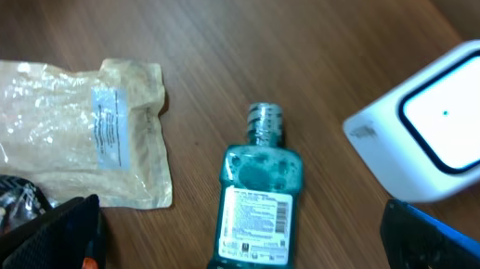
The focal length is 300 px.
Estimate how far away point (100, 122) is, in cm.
27.8
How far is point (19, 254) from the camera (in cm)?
6.5
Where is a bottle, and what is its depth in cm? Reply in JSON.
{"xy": [261, 177], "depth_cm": 25.4}
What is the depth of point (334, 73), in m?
0.319
